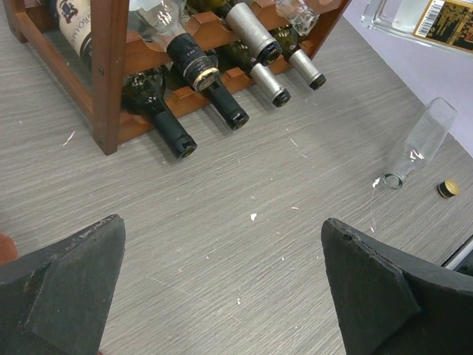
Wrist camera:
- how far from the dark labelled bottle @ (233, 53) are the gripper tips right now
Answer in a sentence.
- Right now, the dark labelled bottle @ (233, 53) is 16.1 in from the gripper tips.
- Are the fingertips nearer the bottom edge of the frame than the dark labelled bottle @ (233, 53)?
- Yes.
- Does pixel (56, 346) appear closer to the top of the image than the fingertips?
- No.
